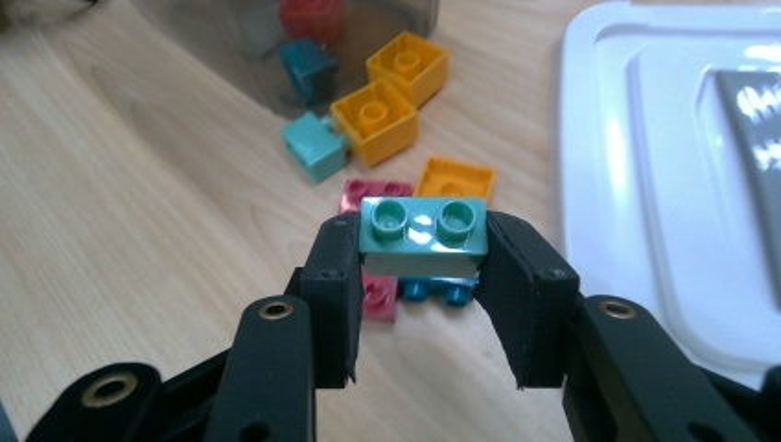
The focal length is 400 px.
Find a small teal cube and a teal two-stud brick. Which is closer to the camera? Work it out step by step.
Small teal cube: pixel (315, 146), depth: about 19.5 cm
Teal two-stud brick: pixel (420, 225), depth: about 9.7 cm
Compare the depths: 9.7 < 19.5
Closer to the camera: teal two-stud brick
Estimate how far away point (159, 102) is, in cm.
25.0
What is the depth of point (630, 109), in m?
0.197
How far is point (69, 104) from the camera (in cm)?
25.9
